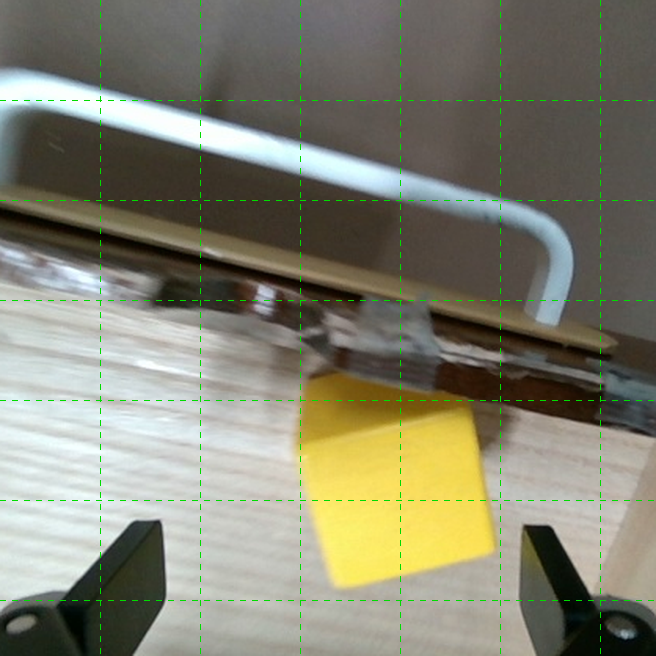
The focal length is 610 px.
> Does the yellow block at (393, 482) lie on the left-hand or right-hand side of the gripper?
Right.
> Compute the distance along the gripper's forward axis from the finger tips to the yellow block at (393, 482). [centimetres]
Roughly 2 cm.
